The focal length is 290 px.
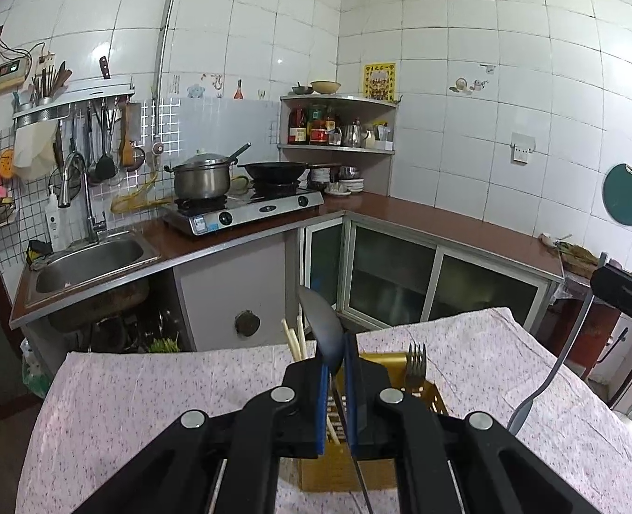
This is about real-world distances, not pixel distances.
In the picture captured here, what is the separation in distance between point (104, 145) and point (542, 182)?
7.053 feet

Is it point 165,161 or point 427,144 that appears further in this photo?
point 427,144

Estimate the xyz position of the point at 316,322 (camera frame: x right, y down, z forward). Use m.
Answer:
(0.000, 0.025, 0.111)

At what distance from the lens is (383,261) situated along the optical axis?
1464 mm

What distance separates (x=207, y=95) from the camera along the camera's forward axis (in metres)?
1.28

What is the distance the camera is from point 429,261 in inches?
49.42

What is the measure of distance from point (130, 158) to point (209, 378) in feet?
3.57

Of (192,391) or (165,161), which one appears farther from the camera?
(165,161)

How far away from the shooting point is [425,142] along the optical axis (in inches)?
63.93

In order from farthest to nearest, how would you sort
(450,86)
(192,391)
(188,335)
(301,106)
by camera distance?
(301,106) → (450,86) → (188,335) → (192,391)

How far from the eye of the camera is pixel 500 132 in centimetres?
128.6

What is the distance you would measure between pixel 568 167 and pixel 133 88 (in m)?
2.19

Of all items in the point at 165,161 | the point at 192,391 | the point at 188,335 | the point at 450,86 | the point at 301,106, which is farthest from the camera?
the point at 301,106

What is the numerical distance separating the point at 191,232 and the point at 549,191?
1758 millimetres

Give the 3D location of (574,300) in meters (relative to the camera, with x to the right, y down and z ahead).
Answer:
(1.300, 0.206, 1.005)

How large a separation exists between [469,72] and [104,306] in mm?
2102

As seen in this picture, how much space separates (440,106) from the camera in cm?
148.5

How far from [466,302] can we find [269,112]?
1.54 metres

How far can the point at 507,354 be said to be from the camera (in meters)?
0.49

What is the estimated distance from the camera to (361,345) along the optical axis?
0.53 m

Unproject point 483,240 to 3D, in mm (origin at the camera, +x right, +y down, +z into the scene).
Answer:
(754, -80, 1151)

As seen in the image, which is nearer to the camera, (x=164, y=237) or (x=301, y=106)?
(x=164, y=237)

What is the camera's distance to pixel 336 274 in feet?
5.34
